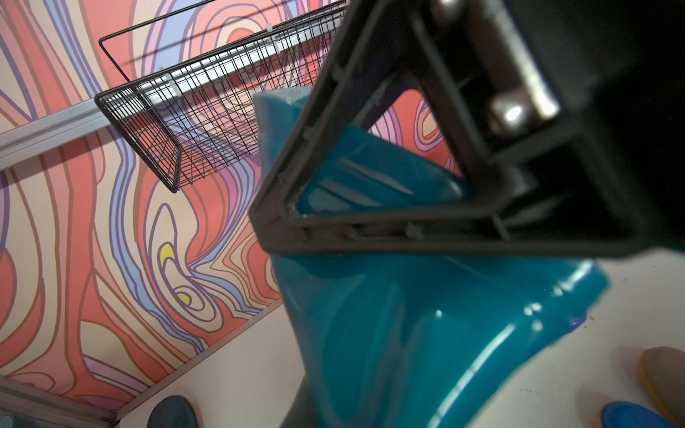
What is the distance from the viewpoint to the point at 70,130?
0.293 m

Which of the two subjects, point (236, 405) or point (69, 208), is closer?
point (69, 208)

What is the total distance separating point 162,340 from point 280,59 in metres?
0.569

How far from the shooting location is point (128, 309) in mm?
444

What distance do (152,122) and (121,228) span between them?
0.580ft

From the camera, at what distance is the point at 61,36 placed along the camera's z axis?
0.934 ft

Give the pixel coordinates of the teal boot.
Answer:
(427, 333)

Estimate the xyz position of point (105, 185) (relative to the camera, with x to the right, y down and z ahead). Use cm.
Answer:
(-35.7, -3.5, 35.7)

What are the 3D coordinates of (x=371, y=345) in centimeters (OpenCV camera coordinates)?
(0.8, 3.6, 6.9)

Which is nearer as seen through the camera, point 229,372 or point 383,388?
point 383,388

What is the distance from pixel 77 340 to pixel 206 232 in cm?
27.3

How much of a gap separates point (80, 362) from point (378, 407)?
655 mm

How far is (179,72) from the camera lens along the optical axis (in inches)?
12.20

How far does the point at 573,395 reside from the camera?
32.3cm

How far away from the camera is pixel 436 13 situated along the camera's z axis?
47 mm

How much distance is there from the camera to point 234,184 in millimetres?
450

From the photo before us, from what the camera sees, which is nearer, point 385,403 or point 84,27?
point 385,403

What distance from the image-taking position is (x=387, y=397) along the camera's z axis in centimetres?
6.2
